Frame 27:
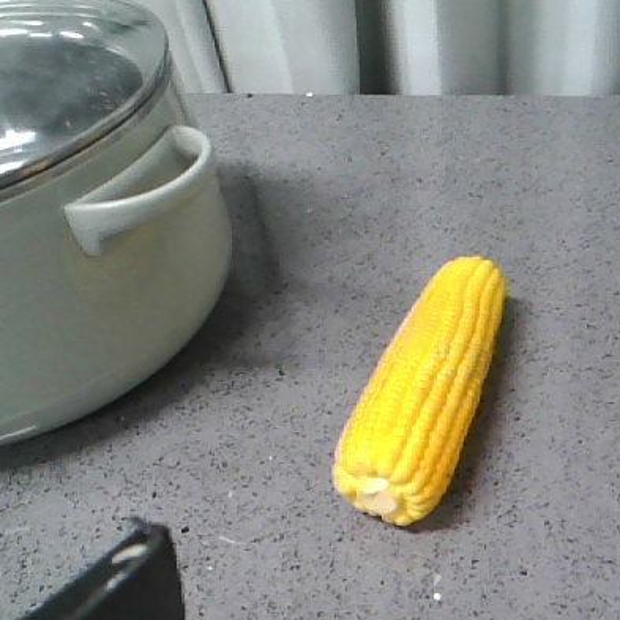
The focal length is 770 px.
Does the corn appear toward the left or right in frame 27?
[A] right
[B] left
[A] right
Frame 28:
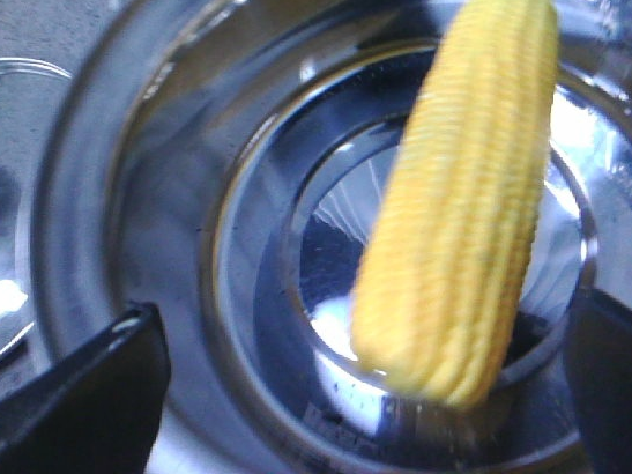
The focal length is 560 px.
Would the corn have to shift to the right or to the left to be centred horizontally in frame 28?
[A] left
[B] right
[A] left
